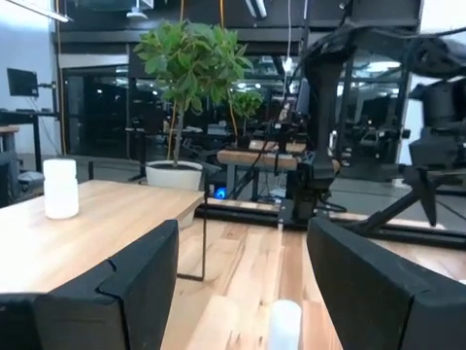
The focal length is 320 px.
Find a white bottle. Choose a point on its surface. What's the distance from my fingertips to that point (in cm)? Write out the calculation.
Where the fingertips would meet: at (243, 233), depth ~ 11.0 cm
White bottle: at (58, 169), depth ~ 32.2 cm
Ahead = object depth - fingertip depth = 32.2 - 11.0 = 21.2 cm
Right of the fingertips ~ -17.0 cm
Down from the fingertips ~ -2.8 cm
Total distance = sqrt(ahead**2 + right**2 + down**2) = sqrt(21.2**2 + (-17.0)**2 + (-2.8)**2) = 27.3 cm
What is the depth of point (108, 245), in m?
0.28
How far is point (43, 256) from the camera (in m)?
0.25
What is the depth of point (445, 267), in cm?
57.9
